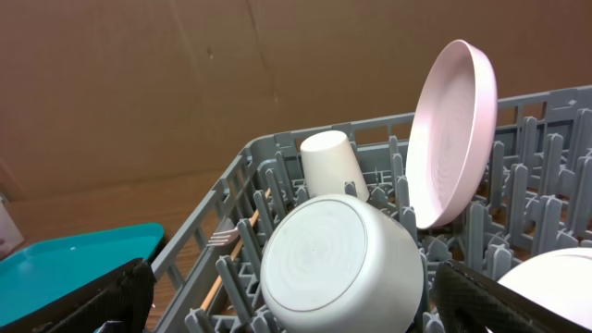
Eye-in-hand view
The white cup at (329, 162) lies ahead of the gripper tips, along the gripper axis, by 235 mm.
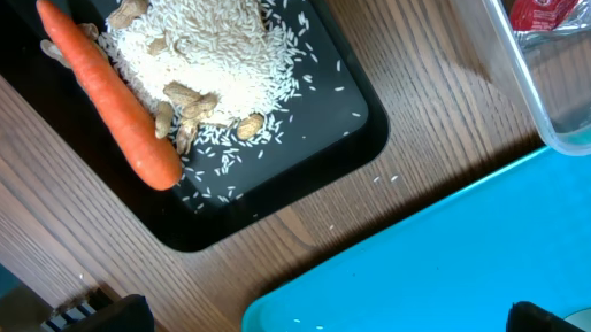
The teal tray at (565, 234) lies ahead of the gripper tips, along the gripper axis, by 191 mm.
